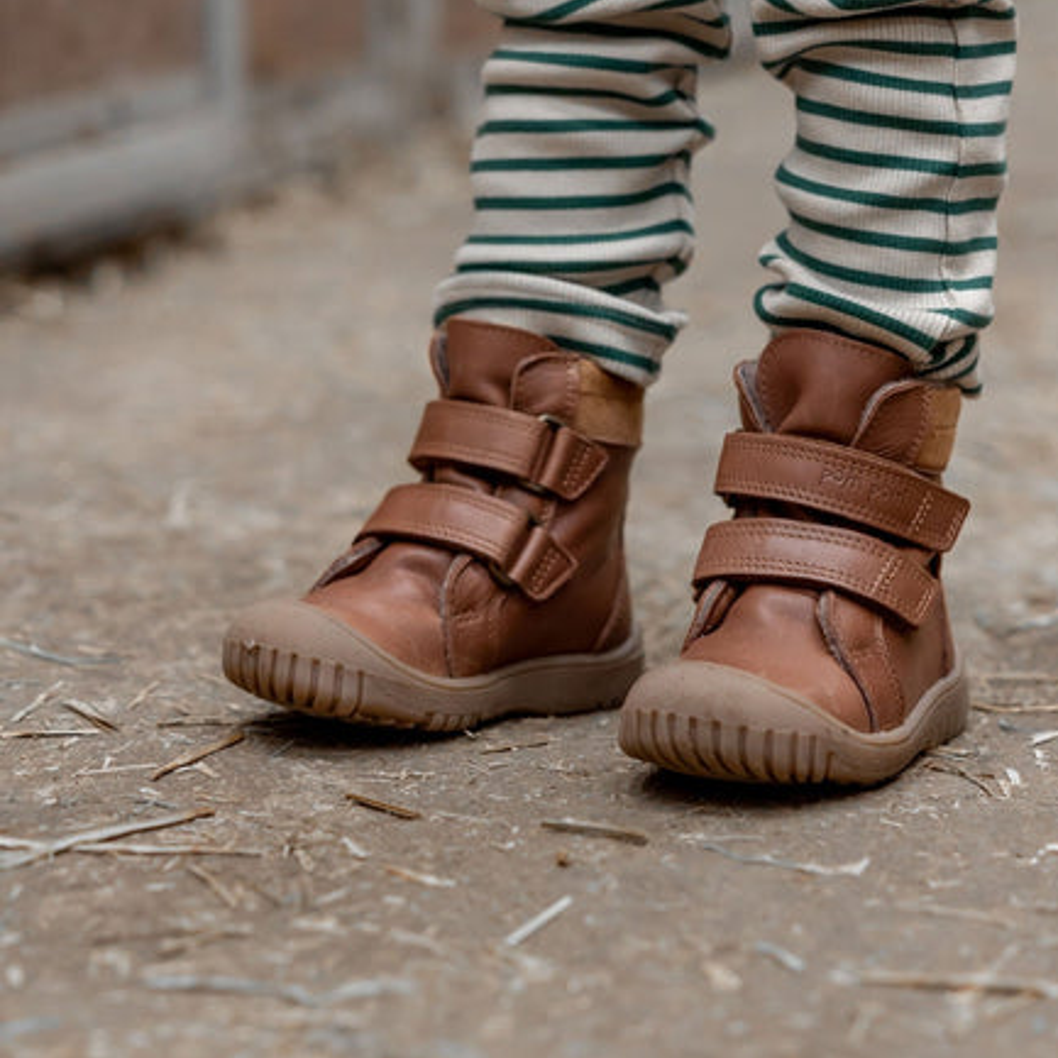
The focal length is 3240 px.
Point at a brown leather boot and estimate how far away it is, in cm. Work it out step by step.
Position in the image: (817, 580)
Endpoints: (773, 780), (871, 350)
Span in the image = √((871 - 773)² + (780 - 350)²) = 441 px
Actual span ≈ 14.5 cm
Distance from the camera = focal length × actual span / span in the image = 3240 × 14.5 / 441 = 106.5 cm
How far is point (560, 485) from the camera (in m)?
1.107
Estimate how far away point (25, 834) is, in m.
1.007
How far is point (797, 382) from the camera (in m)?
1.073
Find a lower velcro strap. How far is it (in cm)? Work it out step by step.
Position in the image: (819, 563)
Endpoints: (704, 541), (939, 587)
Span in the image = √((939 - 704)² + (587 - 541)²) = 239 px
Actual span ≈ 7.8 cm
Distance from the camera = focal length × actual span / span in the image = 3240 × 7.8 / 239 = 105.7 cm
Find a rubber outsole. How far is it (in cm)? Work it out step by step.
Position in the image: (399, 690)
Endpoints: (223, 656), (624, 695)
Span in the image = √((624 - 223)² + (695 - 656)²) = 403 px
Actual span ≈ 13.2 cm
Distance from the camera = focal length × actual span / span in the image = 3240 × 13.2 / 403 = 106.1 cm
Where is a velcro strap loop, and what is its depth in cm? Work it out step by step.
Position in the image: (841, 487)
Endpoints: (722, 453), (963, 519)
Span in the image = √((963 - 722)² + (519 - 453)²) = 250 px
Actual span ≈ 8.2 cm
Distance from the camera = focal length × actual span / span in the image = 3240 × 8.2 / 250 = 106.3 cm
